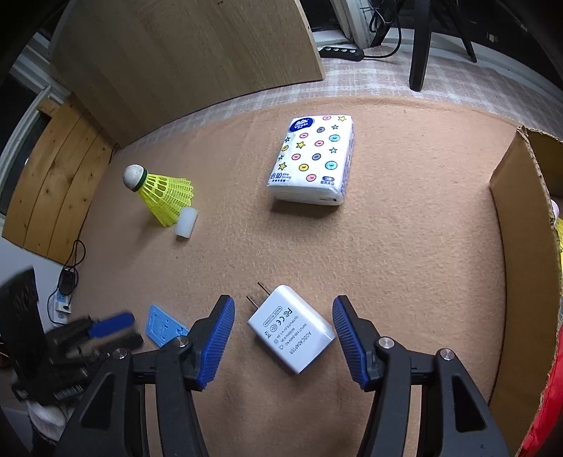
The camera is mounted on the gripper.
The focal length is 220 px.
Between the spot at (256, 115) and the spot at (228, 273), the greater distance from the camera belongs to the spot at (256, 115).
Along the camera's viewing axis, the spot at (273, 176) is 6.0 inches out.
The distance from the camera to the spot at (120, 117) comes out to 13.0 inches.
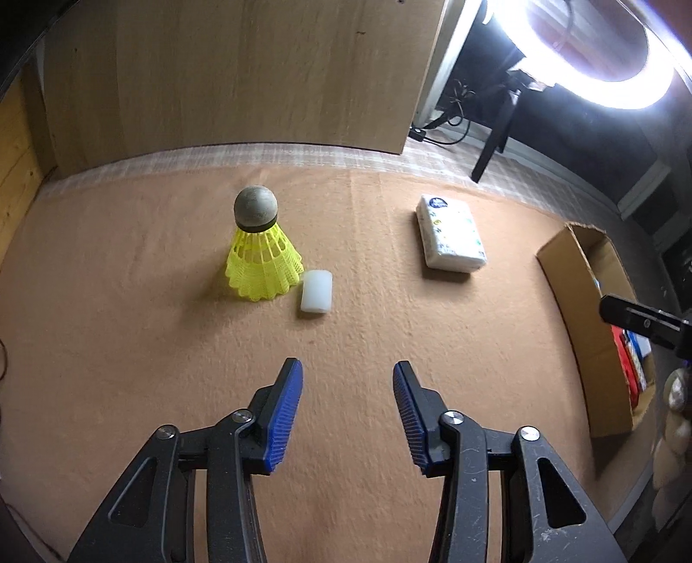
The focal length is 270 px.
Between the spot at (311, 183) and the spot at (389, 467), the greater distance from the camera belongs to the spot at (311, 183).
Along the camera's viewing axis, the spot at (252, 354) is 8.2 inches out.
The distance from the camera to the spot at (393, 328) comes out to 9.1 inches.
